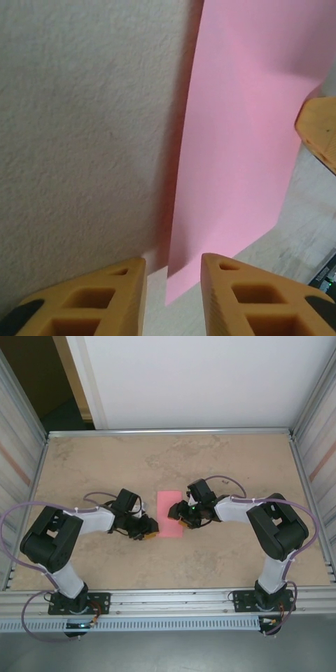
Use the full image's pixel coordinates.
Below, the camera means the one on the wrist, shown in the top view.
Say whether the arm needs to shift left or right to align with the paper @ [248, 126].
Right

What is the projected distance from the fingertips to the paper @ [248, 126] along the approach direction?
3.2 cm

